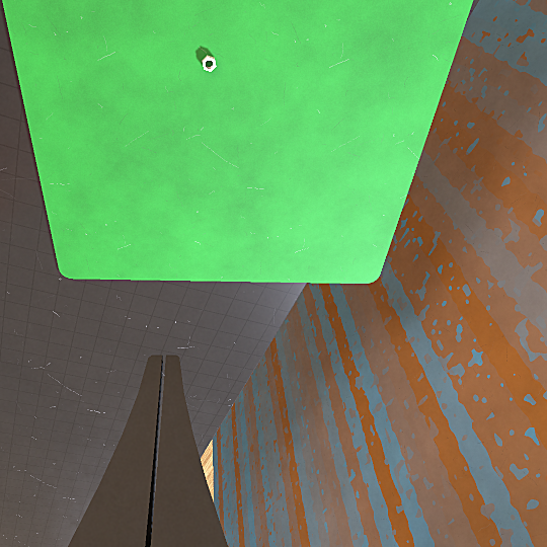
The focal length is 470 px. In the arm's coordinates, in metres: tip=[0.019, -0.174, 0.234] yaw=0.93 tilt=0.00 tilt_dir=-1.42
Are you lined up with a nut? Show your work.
Nut: at (209, 68)
Going straight down, the gripper lands at: (186, 63)
Gap right in the image: about 0.018 m
Gap up in the image: about -0.003 m
Image right, in the arm's axes = (cos(yaw), sin(yaw)) = (cos(0.93), sin(0.93)) = (0.598, 0.802)
Image up, in the arm's axes = (-sin(yaw), cos(yaw)) = (-0.802, 0.598)
Move = gap right * image right + gap up * image up = 0.018 * (0.598, 0.802) + (-0.003) * (-0.802, 0.598) = (0.013, 0.013) m
New position = tip + move = (0.019, -0.174) + (0.013, 0.013) = (0.032, -0.161) m
Length of the move = sqrt(0.013^2 + 0.013^2) = 0.018 m
Lined up (within 0.02 m)? 0.018 < 0.02, so yes
